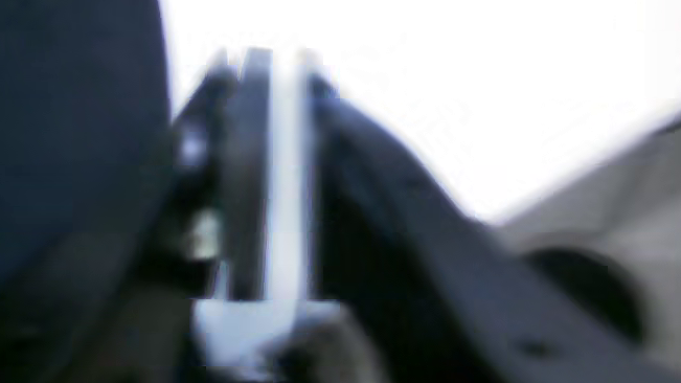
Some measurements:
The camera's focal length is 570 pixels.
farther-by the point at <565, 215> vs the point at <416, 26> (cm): 78.2
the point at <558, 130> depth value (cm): 18.8
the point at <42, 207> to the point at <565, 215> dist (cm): 90.8
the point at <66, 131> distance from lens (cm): 17.7
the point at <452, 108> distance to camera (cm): 18.6
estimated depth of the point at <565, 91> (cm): 18.7
